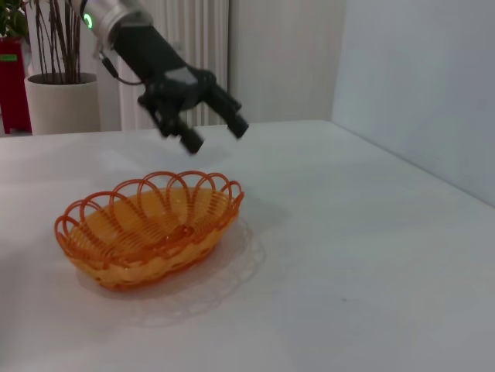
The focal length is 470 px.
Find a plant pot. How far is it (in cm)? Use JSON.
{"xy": [60, 108], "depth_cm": 208.0}
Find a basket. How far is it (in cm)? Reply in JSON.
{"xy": [148, 235], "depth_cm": 42.0}
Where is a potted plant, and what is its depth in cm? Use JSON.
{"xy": [63, 93], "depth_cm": 204.9}
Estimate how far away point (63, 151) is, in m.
0.635
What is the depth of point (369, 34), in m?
0.703
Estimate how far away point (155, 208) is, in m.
0.445
